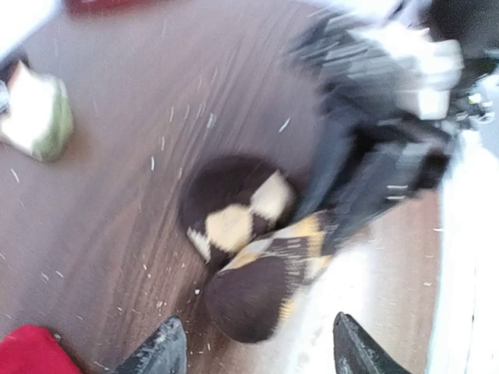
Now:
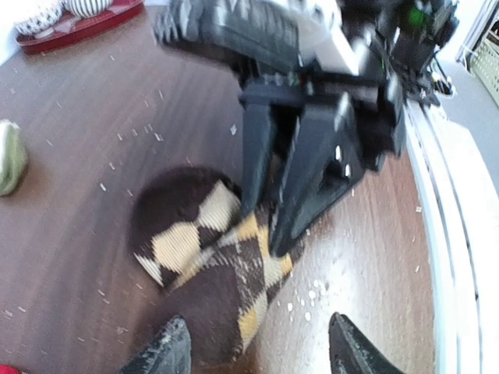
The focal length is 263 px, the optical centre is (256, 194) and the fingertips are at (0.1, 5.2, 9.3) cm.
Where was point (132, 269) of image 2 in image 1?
[178, 247]
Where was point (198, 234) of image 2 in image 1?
[251, 221]
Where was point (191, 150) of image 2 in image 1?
[243, 139]
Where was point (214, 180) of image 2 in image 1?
[269, 172]
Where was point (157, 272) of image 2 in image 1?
[206, 250]
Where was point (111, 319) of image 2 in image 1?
[151, 292]
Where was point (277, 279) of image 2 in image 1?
[314, 275]
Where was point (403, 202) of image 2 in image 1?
[426, 221]
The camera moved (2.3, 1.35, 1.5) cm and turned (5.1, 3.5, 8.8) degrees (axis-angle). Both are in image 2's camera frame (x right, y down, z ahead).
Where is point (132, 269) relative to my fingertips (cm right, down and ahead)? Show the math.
Match in image 1: (178, 247)
Lens distortion: too large to triangulate
Depth: about 15.7 cm
Right of the camera: about -8.3 cm
Down from the camera: about 5.1 cm
Offset = (right, down, depth) - fingertips = (-8.3, 5.1, 15.7) - (0.1, 5.2, 9.3) = (-8.4, -0.1, 6.4) cm
Between the fingers? no
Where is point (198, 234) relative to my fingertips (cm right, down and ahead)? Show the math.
Match in image 1: (251, 221)
Lens distortion: small
Corrected for the turn = (251, 221) rotated by (-5.1, -3.5, -8.8) degrees = (241, 247)
Shift in x = 241 - 198 = 43 px
Pixels from centre = 241 - 256 = -15 px
Depth = (focal length * move right - pixels from centre * move ahead) / shift = (263 * 2.3 - (-15) * 1.5) / 43 = (604.9 - (-22.5)) / 43 = 627.4 / 43 = 14.6 cm
Right of the camera = (x - centre x) * depth / focal length = (198 - 256) * 14.6 / 263 = -3.2 cm
Down from the camera = (y - centre y) * depth / focal length = (234 - 194) * 14.6 / 263 = 2.2 cm
Offset = (right, down, depth) - fingertips = (-3.2, 2.2, 14.6) - (0.1, 5.2, 9.3) = (-3.3, -3.0, 5.3) cm
Between the fingers? no
